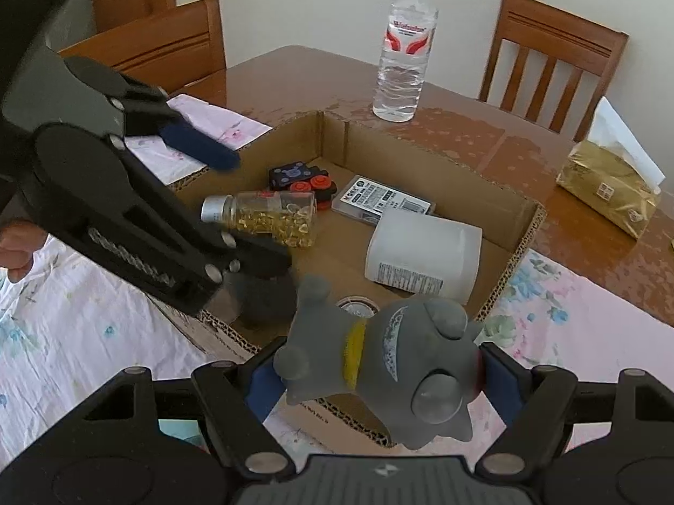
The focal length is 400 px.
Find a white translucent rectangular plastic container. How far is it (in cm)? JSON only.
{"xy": [424, 255], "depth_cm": 29.7}
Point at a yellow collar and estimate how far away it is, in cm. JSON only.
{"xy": [353, 354], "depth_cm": 12.1}
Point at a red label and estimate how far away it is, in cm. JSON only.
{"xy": [405, 46], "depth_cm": 45.4}
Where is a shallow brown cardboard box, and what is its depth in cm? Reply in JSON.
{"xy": [513, 228], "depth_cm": 35.7}
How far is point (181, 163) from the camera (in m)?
0.416
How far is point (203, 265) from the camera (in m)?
0.125
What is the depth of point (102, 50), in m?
0.462
